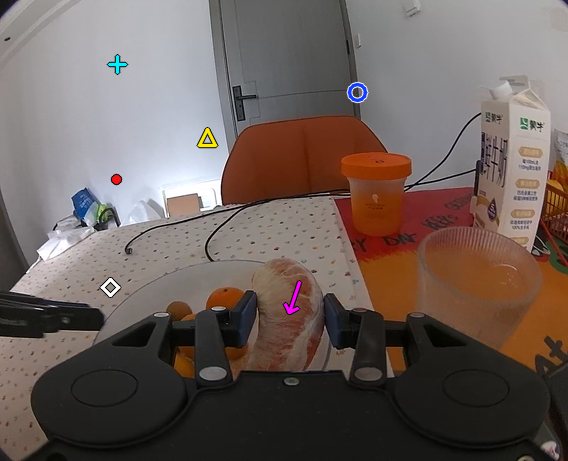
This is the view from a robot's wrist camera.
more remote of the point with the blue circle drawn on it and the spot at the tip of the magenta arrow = the point with the blue circle drawn on it
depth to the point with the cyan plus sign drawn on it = 126.4 cm
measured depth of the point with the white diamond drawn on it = 31.3 cm
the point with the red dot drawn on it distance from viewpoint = 163.7 cm
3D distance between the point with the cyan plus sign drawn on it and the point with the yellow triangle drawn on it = 94.5 cm
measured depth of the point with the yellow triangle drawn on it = 159.5 cm
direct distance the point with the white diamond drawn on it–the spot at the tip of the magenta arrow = 32.8 cm
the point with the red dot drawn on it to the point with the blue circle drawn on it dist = 181.5 cm
